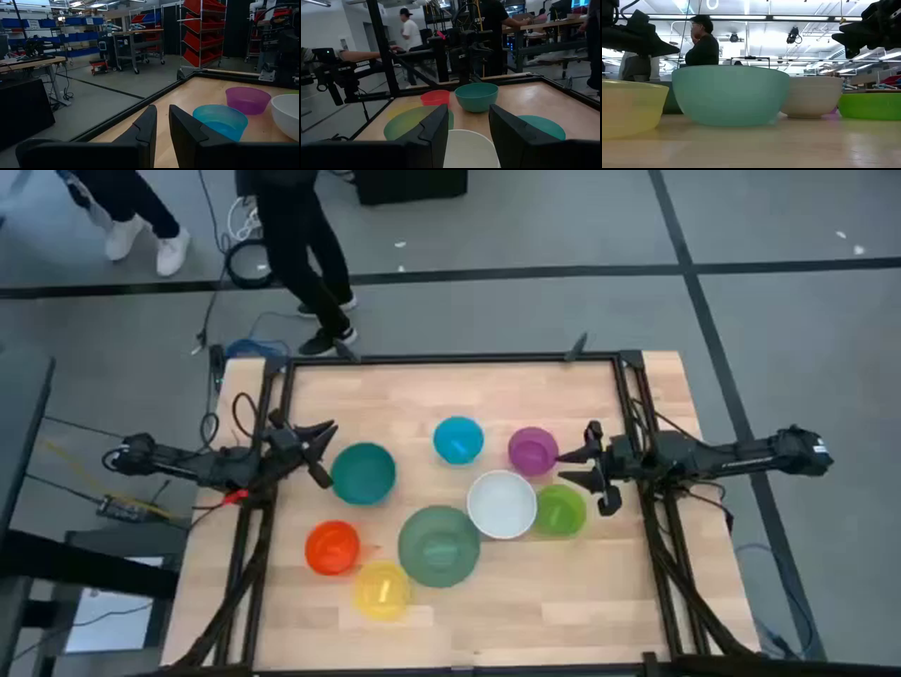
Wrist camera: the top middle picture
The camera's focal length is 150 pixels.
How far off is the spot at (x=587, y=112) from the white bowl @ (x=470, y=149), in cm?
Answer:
38.4 centimeters
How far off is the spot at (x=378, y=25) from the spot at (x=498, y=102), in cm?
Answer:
59.1 centimeters
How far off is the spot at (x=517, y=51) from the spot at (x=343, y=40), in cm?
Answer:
469.7 centimeters
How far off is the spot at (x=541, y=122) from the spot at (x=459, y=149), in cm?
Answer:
20.7 centimeters
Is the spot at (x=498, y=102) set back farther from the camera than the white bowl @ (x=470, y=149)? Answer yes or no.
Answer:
yes
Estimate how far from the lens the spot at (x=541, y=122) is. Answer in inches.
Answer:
14.0 inches
